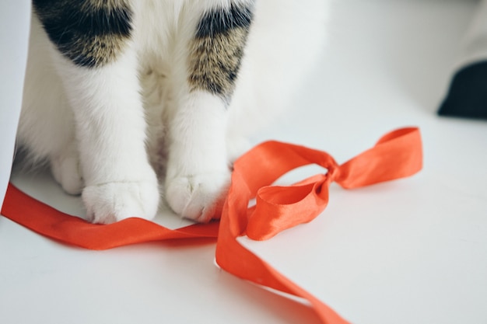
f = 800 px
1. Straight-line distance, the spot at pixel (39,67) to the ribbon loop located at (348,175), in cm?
About 14.4 cm apart.
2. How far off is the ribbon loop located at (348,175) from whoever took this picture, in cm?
I'd estimate 36.3 cm.
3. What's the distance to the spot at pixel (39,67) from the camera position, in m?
0.343 m or so.
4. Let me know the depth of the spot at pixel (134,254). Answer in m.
Close to 0.317 m.
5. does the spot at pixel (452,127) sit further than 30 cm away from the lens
yes
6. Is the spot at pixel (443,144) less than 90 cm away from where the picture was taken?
yes
